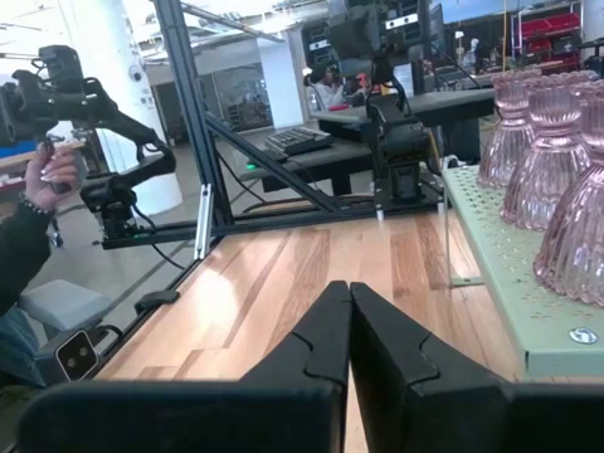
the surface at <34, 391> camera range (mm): 795
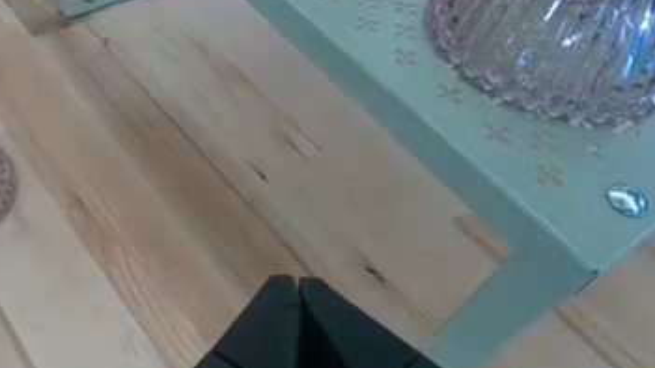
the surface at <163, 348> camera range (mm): 242
